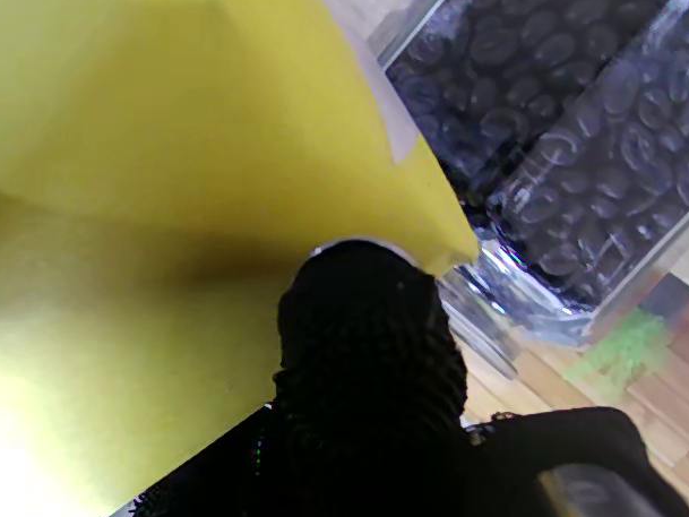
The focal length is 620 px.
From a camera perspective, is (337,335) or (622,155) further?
(622,155)

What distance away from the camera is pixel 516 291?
0.549 feet

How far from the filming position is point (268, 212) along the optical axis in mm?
87

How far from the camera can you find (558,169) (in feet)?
0.515

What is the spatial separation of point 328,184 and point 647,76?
104mm

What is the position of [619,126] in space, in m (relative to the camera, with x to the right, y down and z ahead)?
(0.065, -0.031, 0.158)

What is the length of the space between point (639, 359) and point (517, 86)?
51.1 centimetres

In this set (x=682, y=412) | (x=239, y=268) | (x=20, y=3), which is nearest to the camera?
(x=20, y=3)

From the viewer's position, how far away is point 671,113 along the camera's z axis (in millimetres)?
159

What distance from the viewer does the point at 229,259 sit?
90mm

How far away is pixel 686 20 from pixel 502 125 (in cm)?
4.6

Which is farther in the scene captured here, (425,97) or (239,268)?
(425,97)

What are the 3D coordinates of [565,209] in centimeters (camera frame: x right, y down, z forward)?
(5.4, -1.1, 16.0)

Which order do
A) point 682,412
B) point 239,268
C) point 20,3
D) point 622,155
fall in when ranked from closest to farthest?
point 20,3 < point 239,268 < point 622,155 < point 682,412

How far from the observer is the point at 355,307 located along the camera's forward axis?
0.076 metres

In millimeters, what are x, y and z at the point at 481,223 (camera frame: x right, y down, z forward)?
(34, -8, 160)

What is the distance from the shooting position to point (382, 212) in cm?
9.4

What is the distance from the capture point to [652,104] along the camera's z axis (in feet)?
0.517

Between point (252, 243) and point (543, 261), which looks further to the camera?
point (543, 261)

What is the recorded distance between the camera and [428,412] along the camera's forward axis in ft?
0.239

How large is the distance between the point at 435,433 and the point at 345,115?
43 mm

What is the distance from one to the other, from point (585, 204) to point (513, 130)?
26mm

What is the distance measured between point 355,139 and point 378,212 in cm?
1.1
